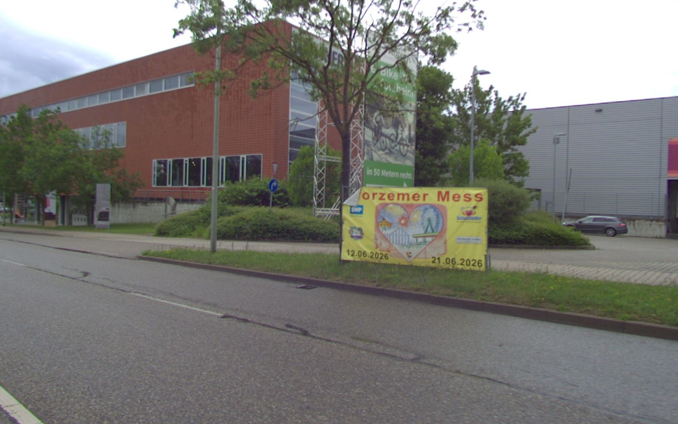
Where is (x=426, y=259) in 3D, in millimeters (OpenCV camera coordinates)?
(1959, 1039, 10572)

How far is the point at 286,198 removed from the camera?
2865 centimetres

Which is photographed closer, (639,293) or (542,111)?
(639,293)

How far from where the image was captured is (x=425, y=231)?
34.4 feet

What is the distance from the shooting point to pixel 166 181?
4325 centimetres

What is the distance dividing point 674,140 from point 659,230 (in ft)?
32.8

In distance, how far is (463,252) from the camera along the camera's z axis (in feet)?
33.6

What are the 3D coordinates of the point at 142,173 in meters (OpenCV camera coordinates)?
(-19.43, -3.68, 45.60)

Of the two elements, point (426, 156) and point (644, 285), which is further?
point (426, 156)

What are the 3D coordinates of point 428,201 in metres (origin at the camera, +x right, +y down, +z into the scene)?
(2.00, -0.23, 10.50)

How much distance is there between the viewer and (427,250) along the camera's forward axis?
34.4ft

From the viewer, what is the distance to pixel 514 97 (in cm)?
3180

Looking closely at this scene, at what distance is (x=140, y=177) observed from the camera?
127 ft

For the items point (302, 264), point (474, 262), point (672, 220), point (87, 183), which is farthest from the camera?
point (672, 220)

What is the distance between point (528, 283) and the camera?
337 inches

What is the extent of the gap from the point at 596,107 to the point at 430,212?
45.0 m

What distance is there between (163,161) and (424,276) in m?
38.9

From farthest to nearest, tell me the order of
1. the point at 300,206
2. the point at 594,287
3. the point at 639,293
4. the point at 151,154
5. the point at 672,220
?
the point at 672,220, the point at 151,154, the point at 300,206, the point at 594,287, the point at 639,293

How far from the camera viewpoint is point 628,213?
4568 centimetres

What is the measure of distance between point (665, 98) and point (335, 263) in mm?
45982

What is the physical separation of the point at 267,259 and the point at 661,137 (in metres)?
45.3

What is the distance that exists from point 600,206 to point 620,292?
148 ft

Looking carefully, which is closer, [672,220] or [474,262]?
[474,262]
